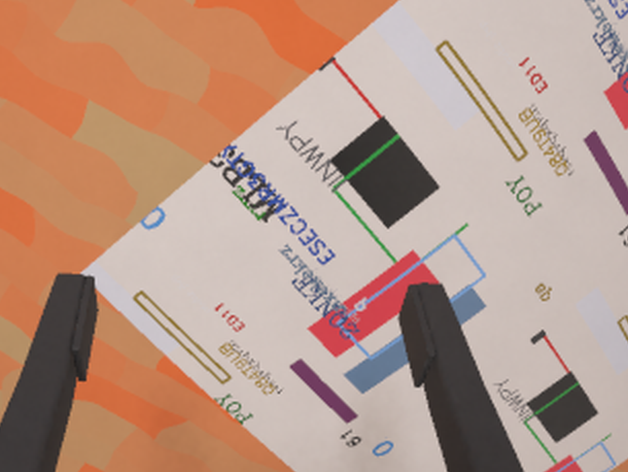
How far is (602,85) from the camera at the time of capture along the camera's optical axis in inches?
7.38

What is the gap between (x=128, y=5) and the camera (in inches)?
6.63

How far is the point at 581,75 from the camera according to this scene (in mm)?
186

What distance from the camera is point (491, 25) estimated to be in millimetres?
178

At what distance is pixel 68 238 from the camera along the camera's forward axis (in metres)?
0.195

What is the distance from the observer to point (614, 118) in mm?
192

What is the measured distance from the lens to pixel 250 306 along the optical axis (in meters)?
0.208

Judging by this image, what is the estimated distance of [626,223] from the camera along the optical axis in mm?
207

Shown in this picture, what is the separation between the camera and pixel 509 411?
233mm

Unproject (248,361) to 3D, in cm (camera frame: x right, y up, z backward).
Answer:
(-2.2, -4.2, -21.6)
